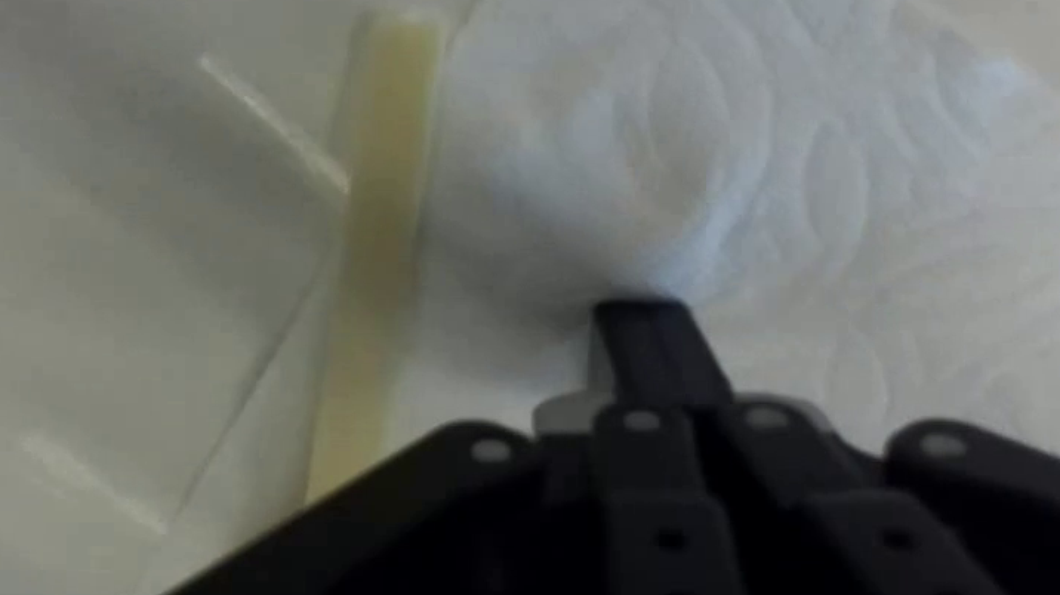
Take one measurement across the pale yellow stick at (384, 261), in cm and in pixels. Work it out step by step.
Physical span ≈ 1.2 cm
Edge pixels: (341, 258), (418, 265)
Span in the image = sqrt((418 - 341)^2 + (265 - 258)^2) = 77 px
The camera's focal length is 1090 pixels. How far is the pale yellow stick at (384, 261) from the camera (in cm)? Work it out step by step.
Depth = focal length * physical span / span in the image = 1090 * 1.2 / 77 = 17.0 cm
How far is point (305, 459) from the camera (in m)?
0.188
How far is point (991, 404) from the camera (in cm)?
17.7
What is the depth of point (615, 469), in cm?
11.5
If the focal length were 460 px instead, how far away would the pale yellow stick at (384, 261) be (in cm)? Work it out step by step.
Depth = focal length * physical span / span in the image = 460 * 1.2 / 77 = 7.2 cm
